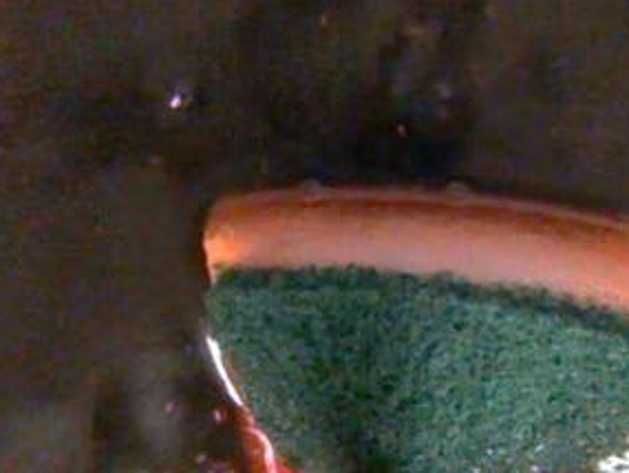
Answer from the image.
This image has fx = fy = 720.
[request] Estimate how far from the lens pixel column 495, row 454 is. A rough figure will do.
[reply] Pixel column 495, row 454 has a depth from the camera of 8 cm.
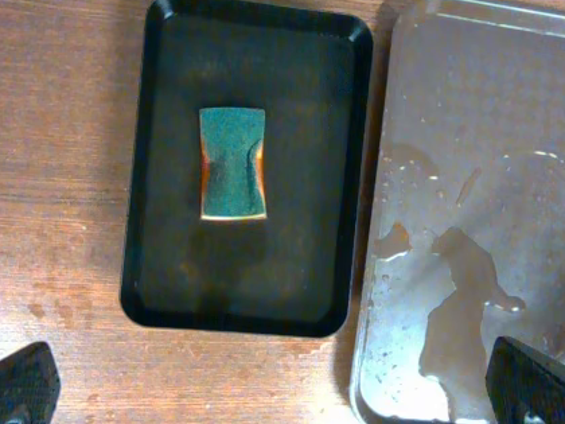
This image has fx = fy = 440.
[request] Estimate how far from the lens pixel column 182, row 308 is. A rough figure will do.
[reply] Pixel column 182, row 308 has a depth from the camera of 39 cm.
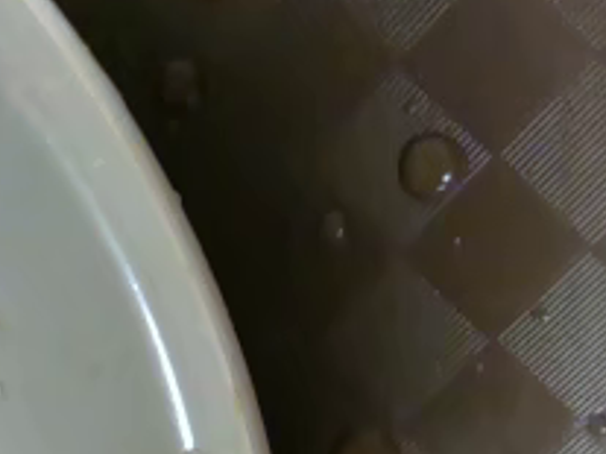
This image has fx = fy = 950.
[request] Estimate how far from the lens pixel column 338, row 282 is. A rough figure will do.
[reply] Pixel column 338, row 282 has a depth from the camera of 10 cm.
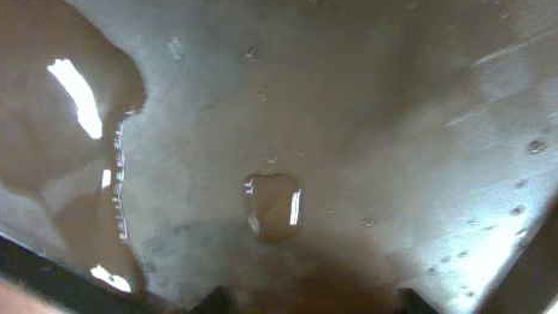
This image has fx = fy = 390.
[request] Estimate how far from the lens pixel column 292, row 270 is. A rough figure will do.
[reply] Pixel column 292, row 270 has a depth from the camera of 16 cm.
